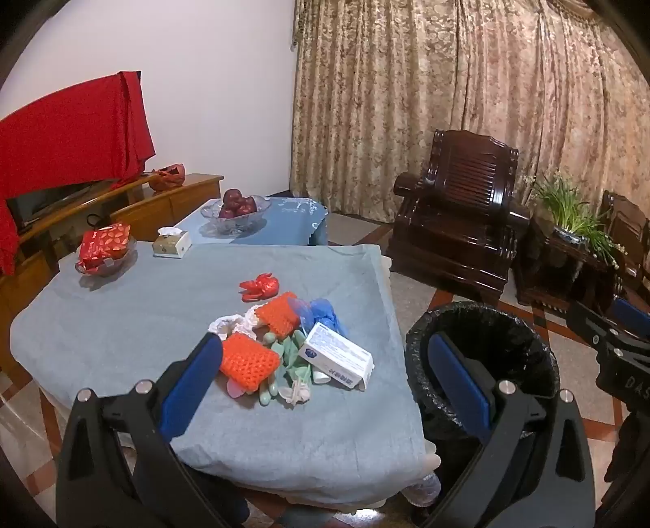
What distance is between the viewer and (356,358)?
366 millimetres

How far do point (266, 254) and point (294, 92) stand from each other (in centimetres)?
252.3

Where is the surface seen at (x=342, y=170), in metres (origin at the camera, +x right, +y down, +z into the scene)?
(0.160, -0.985, 2.429)

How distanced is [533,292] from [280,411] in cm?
171.2

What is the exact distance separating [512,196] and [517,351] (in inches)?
67.44

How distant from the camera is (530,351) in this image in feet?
1.268

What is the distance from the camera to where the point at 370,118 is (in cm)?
205.1

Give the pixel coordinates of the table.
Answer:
[102,325]

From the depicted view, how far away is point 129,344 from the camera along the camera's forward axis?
38.9cm

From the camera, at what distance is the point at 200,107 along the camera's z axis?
5.042 feet

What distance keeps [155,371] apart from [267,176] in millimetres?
2469

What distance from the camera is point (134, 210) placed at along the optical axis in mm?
1084

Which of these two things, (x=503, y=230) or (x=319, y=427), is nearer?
(x=319, y=427)

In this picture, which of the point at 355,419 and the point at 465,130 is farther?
the point at 465,130

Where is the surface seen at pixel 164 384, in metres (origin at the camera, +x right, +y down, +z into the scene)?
(-0.058, 0.042, 0.069)

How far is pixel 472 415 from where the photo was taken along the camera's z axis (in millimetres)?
67

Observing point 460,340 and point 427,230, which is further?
point 427,230

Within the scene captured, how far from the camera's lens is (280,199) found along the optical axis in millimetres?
1244

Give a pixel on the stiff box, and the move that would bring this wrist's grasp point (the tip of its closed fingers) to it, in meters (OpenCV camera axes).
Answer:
(337, 358), offset (0.017, 0.100, 0.221)
